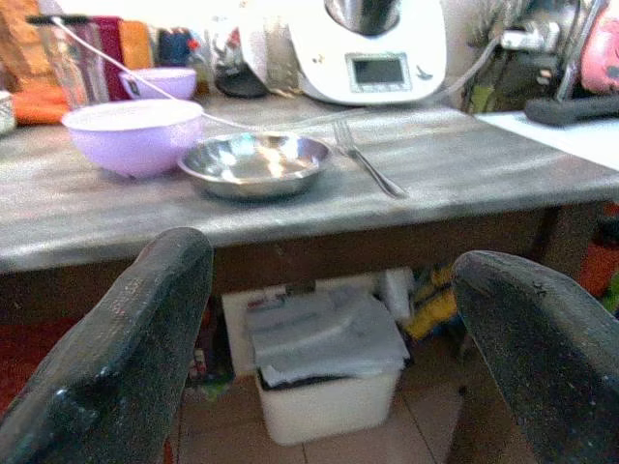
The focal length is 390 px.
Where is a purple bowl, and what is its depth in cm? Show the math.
Pixel: (136, 139)
Edges: (74, 143), (202, 134)
Apparent span = √((202 - 74)² + (143 - 134)²) = 128 px
Physical span ≈ 12.6 cm
Depth = focal length · physical span / apparent span = 390 · 12.6 / 128 = 38.4 cm
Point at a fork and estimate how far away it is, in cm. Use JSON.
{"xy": [346, 145], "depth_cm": 52.2}
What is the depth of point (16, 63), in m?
0.724
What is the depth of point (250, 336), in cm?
84.2
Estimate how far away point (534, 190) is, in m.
0.385
